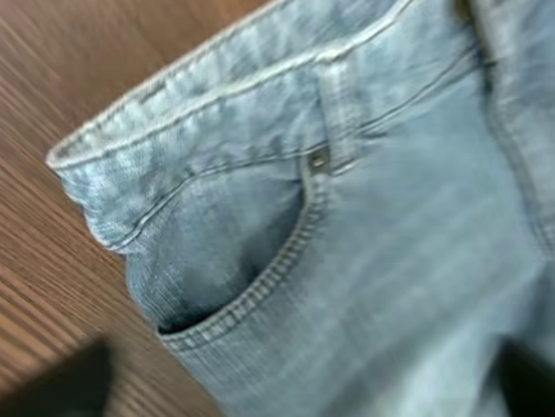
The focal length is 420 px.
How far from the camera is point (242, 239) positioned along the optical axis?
18.7 cm

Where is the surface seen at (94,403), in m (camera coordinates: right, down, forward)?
(-0.036, 0.038, 0.084)

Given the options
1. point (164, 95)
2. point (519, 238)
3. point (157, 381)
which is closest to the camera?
point (164, 95)

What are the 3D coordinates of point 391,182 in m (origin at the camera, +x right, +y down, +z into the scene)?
(0.055, -0.012, 0.196)

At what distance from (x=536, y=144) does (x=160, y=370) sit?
0.229 metres

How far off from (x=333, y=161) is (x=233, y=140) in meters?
0.046

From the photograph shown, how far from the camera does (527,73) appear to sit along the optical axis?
0.196 meters

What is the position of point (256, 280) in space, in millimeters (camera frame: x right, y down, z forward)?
(-9, 33, 194)

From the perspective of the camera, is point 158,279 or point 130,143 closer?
point 130,143

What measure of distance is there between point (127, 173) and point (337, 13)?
0.104 m

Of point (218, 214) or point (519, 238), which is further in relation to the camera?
point (519, 238)

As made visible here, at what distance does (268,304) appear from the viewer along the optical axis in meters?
0.198

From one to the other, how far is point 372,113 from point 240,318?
0.112 m

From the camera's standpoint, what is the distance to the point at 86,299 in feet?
0.599

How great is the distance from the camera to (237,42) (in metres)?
0.160

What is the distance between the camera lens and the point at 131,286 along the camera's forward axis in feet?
0.610

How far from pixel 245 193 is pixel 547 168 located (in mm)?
174

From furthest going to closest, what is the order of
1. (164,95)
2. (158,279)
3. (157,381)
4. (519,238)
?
(519,238), (157,381), (158,279), (164,95)

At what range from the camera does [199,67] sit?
0.159 metres

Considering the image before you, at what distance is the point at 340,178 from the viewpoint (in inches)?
7.41

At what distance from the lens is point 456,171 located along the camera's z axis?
20.6 centimetres

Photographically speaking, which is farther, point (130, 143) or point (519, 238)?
point (519, 238)

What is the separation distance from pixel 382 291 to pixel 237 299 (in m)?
0.078
